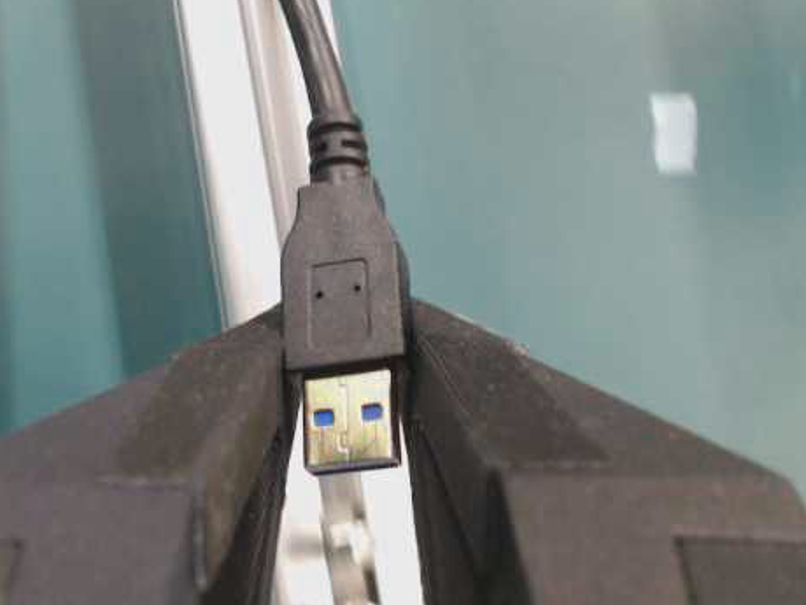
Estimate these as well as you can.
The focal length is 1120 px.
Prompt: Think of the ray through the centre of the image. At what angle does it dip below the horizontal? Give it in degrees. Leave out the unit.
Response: 73

